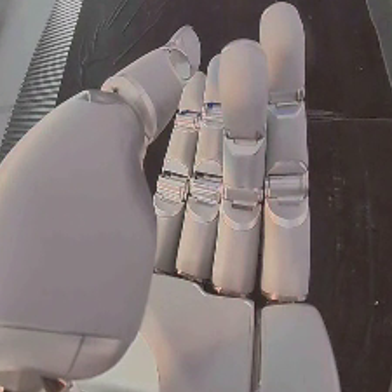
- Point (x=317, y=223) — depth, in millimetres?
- Approx. 681 millimetres
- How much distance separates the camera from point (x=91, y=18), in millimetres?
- Approx. 904 millimetres
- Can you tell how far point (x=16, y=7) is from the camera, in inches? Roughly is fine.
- Approx. 43 inches
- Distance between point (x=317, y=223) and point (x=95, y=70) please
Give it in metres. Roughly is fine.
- Approx. 0.92 metres
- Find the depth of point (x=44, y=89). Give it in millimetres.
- Approx. 872 millimetres
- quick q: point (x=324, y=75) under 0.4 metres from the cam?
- Nope
